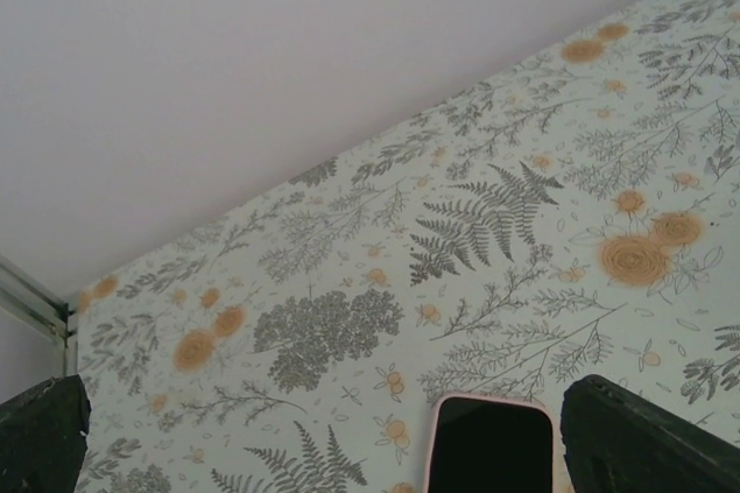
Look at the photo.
Input: The pink case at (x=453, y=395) closer than 400 mm to the fingertips?
(A) Yes
(B) No
Output: A
Input: L/R offset to the apparently seated phone from the tips?
(A) right by 106 mm
(B) left by 106 mm
Output: A
Input: how far ahead of the gripper tips is the apparently seated phone along its axis
(A) 73 mm
(B) 308 mm
(C) 632 mm
(D) 150 mm
Output: D
Input: In the gripper's frame of reference, is the apparently seated phone up or down from the jaws' axis, and how much?
(A) down by 188 mm
(B) up by 188 mm
Output: A
